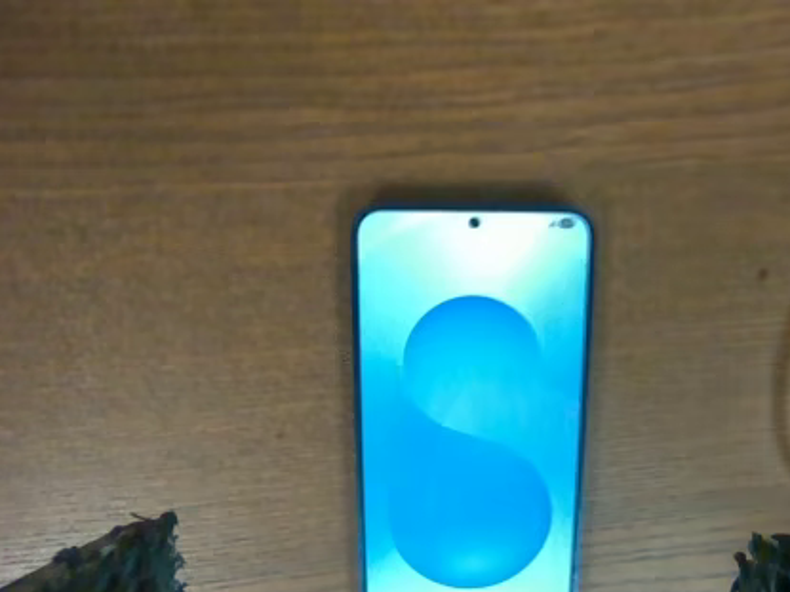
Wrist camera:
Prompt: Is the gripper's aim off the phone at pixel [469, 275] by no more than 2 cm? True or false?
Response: true

